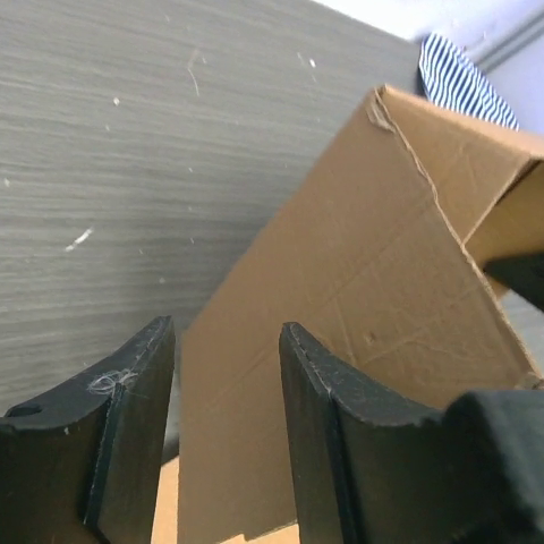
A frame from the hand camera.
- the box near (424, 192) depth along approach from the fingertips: 2.6 cm.
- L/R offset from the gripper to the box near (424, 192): 6.3 cm to the right.
